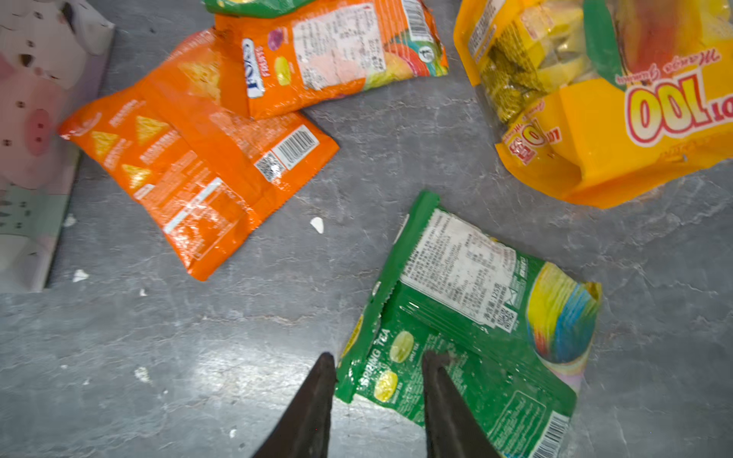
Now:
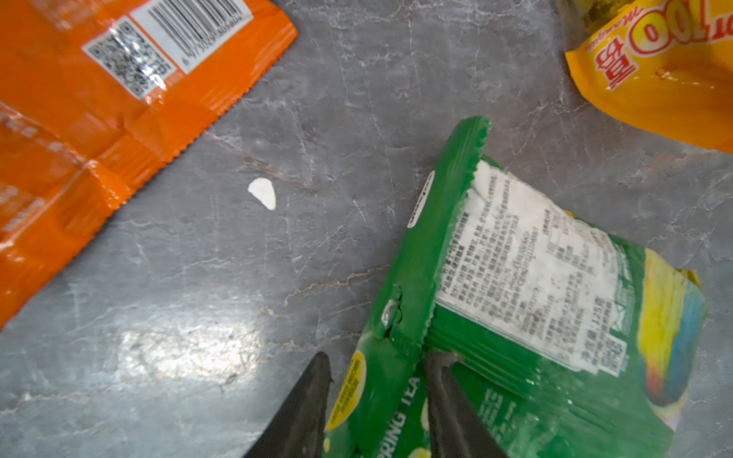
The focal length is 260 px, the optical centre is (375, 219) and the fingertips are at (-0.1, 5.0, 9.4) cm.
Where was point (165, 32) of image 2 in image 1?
[283, 154]
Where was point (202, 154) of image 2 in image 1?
[291, 205]
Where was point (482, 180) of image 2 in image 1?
[433, 218]
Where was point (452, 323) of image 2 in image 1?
[411, 294]
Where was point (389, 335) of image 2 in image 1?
[373, 300]
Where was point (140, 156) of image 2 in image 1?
[266, 206]
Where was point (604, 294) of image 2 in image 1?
[502, 282]
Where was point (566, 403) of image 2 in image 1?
[474, 343]
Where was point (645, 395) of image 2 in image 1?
[534, 349]
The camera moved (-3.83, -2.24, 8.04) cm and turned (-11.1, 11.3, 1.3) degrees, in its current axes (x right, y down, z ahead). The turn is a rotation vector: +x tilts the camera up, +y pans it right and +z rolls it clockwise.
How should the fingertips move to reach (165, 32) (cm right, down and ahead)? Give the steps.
In image 1: (283, 154)
Lens distortion: small
With the camera's turn undone = (283, 154) rotated by (11.1, -11.3, -1.3) degrees = (208, 90)
Shift in y = 90 − 32 = 58 px
Pixels from centre = 90 − 219 = -129 px
Depth = (focal length × move down − pixels from centre × move ahead) / shift = (260 × (-2.24) − (-129) × 8.04) / 58 = (-582.4 − (-1037.16)) / 58 = 454.76 / 58 = 7.8 cm
Right of the camera ≈ -6.4 cm
Down from the camera ≈ -5.3 cm
From the fingertips = (right, down, depth) − fingertips = (-6.4, -5.3, 7.8) − (-0.1, 5.0, 9.4) = (-6.3, -10.3, -1.6) cm
Would closing now pinch that exact spot? no
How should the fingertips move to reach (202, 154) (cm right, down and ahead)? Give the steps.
In image 1: (291, 205)
Lens distortion: small
With the camera's turn undone = (291, 205) rotated by (11.1, -11.3, -1.3) degrees = (225, 152)
Shift in x = 225 − 202 = 23 px
Pixels from centre = 225 − 375 = -150 px
Depth = (focal length × move right − pixels from centre × move ahead) / shift = (260 × (-3.83) − (-150) × 8.04) / 23 = (-995.8 − (-1206)) / 23 = 210.2 / 23 = 9.1 cm
Right of the camera = (x − centre x) × depth / focal length = (202 − 375) × 9.1 / 260 = -6.1 cm
Down from the camera = (y − centre y) × depth / focal length = (154 − 219) × 9.1 / 260 = -2.3 cm
From the fingertips = (right, down, depth) − fingertips = (-6.1, -2.3, 9.1) − (-0.1, 5.0, 9.4) = (-6.0, -7.3, -0.3) cm
Would closing now pinch that exact spot? no
